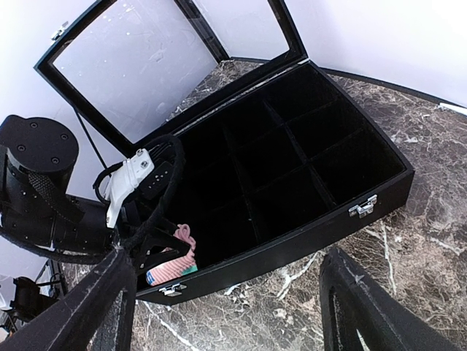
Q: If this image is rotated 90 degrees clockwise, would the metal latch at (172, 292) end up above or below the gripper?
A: above
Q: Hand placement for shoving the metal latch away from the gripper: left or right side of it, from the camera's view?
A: right
